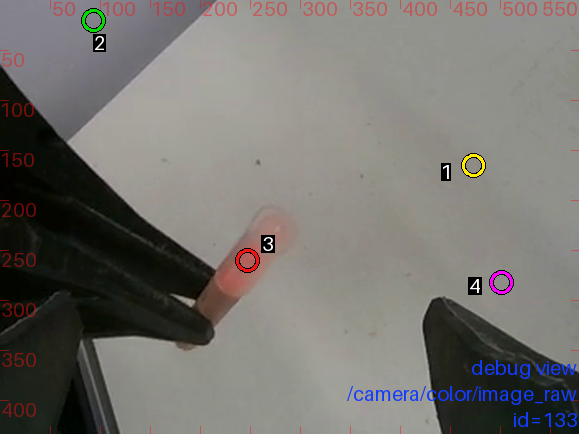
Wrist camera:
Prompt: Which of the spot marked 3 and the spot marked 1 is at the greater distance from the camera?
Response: the spot marked 1

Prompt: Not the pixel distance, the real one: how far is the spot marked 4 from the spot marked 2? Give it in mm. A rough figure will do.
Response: 547 mm

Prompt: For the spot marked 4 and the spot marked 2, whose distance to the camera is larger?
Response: the spot marked 2

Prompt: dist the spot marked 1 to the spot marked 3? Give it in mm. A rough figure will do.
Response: 292 mm

